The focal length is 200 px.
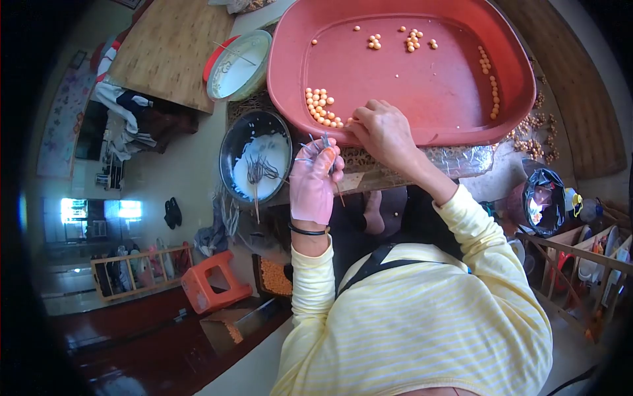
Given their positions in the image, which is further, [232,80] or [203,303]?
[203,303]

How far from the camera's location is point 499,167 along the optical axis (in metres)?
0.664

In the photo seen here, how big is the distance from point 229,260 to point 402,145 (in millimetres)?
1125

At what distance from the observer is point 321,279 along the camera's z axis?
323 mm

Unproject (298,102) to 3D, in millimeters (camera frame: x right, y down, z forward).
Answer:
(-76, -194, 373)

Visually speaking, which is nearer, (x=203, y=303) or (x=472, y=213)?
(x=472, y=213)

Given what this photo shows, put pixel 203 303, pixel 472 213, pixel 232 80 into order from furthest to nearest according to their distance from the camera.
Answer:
pixel 203 303, pixel 232 80, pixel 472 213

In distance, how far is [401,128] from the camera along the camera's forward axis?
0.276m

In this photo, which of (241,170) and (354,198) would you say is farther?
(354,198)

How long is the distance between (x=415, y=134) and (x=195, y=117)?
152.7cm

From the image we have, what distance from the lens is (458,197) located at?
273mm

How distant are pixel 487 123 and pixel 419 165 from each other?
0.641ft

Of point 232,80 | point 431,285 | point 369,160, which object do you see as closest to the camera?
point 431,285

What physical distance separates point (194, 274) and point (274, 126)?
885 mm

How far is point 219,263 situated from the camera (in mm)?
946

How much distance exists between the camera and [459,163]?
1.041 feet

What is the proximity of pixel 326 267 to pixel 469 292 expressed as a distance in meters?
0.230

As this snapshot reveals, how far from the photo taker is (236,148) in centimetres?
44.2

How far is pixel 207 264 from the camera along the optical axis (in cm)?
88.2

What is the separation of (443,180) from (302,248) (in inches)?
9.50

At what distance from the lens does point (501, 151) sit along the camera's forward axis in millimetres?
654

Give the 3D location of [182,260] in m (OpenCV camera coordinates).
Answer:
(-1.144, 0.458, 1.133)

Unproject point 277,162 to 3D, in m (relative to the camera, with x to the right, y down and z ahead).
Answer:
(-0.123, -0.075, 0.406)
